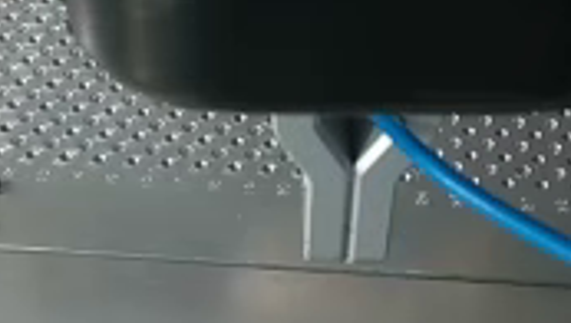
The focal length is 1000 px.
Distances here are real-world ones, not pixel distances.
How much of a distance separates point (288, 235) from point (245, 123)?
0.295ft

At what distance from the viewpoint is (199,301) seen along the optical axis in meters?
0.523

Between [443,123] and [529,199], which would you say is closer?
[529,199]

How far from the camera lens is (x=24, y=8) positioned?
677mm

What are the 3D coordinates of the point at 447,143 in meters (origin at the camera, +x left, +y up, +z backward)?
(-0.097, 0.011, -0.604)

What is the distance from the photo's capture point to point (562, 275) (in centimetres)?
54.2

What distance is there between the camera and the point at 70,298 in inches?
20.54

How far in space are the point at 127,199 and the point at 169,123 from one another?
6.4 centimetres

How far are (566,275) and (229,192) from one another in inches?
7.53

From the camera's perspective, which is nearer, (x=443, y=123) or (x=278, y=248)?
(x=278, y=248)

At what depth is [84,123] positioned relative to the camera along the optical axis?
60.6 cm

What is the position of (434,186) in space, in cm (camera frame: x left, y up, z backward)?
(-8.6, -1.4, -58.1)

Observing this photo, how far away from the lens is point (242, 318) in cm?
51.7

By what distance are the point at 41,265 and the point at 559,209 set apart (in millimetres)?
291

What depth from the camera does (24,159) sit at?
0.586 metres

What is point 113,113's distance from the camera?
61.3 centimetres

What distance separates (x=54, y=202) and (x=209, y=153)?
9.4 cm

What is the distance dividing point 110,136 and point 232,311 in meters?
0.145

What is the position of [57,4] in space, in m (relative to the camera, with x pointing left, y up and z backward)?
(0.154, 0.106, -0.681)

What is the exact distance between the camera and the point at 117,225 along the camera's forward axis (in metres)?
0.555
